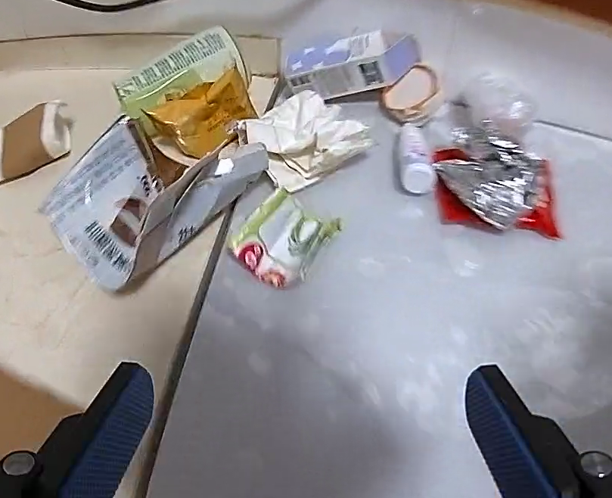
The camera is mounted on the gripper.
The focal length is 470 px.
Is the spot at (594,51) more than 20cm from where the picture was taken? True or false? true
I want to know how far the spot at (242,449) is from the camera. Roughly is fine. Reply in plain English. It's about 26cm away.
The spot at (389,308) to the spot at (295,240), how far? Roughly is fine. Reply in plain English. They're about 8cm apart.
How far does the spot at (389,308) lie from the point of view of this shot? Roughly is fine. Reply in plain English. Maybe 31cm.
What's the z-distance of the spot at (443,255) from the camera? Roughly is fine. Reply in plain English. 33cm.
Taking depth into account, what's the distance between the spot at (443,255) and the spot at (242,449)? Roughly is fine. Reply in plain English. Straight line: 19cm.
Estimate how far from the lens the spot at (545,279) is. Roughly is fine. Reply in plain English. Approximately 32cm.
